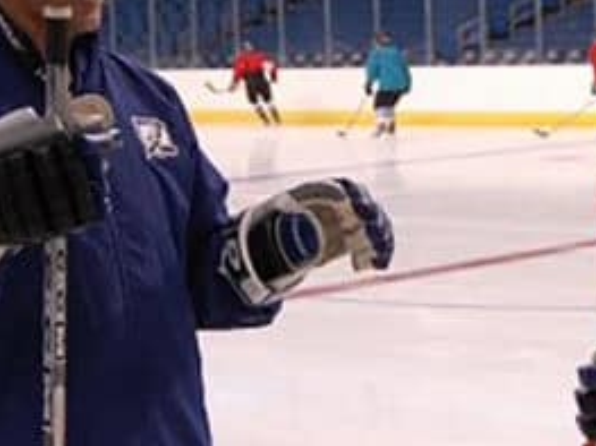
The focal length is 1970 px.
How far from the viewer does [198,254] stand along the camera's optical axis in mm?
2744

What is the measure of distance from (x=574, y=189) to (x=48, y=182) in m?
12.6

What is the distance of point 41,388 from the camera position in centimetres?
247

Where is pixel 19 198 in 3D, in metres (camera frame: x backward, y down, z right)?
(-2.22, -0.03, -0.31)

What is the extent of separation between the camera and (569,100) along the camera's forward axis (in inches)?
871

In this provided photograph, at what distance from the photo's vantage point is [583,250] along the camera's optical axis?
35.7ft

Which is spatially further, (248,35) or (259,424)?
(248,35)

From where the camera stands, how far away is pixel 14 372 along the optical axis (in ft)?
8.14

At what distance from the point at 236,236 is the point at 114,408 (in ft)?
1.13

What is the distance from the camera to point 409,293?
9.44 m

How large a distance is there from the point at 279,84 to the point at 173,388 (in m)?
22.6

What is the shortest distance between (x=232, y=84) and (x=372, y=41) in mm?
2591

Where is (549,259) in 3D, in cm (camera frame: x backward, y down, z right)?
(-1051, 19, 135)

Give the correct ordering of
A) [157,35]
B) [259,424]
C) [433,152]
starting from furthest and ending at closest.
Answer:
[157,35]
[433,152]
[259,424]

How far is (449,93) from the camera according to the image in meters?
23.4

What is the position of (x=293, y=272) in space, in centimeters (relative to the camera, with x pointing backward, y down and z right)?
(-273, 7, -1)

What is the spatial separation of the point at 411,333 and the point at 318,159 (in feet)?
32.5

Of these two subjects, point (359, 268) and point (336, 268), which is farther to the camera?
point (336, 268)

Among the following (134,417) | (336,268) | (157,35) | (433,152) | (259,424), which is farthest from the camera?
(157,35)

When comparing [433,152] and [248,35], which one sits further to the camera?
[248,35]

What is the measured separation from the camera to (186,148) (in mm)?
2726

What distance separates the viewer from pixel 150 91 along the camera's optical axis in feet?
8.91

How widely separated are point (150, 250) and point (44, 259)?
6.4 inches
